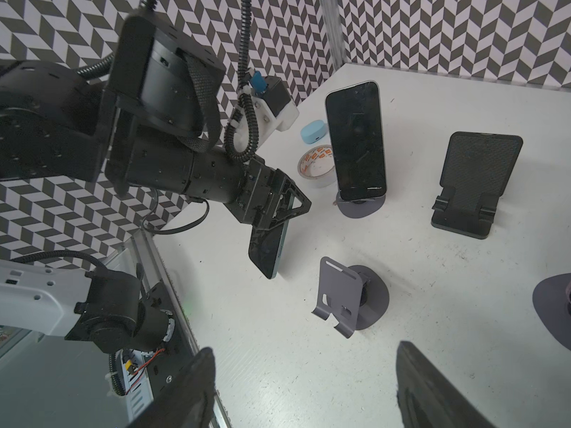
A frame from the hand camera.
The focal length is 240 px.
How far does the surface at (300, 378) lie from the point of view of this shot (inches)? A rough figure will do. 12
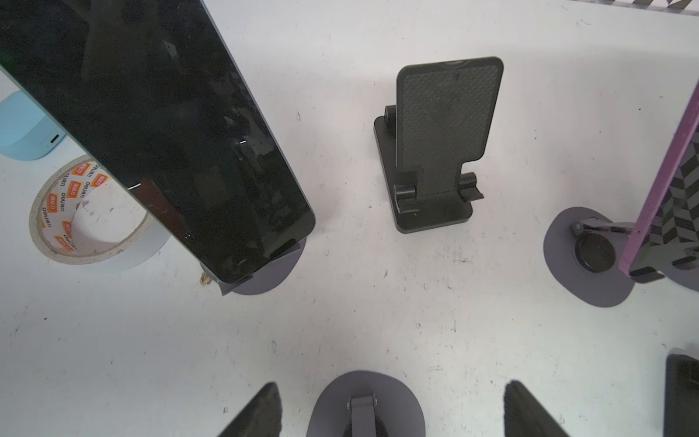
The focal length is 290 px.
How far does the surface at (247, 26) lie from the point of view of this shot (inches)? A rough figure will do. 14
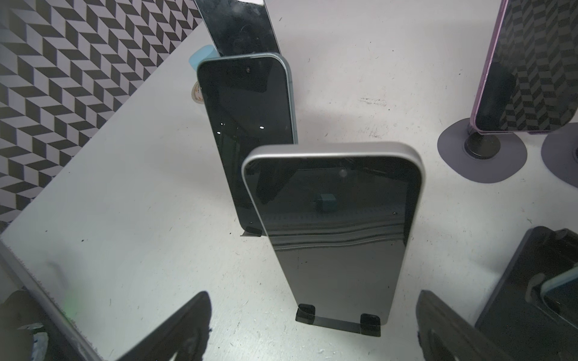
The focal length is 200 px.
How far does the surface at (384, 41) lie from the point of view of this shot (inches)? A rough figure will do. 14
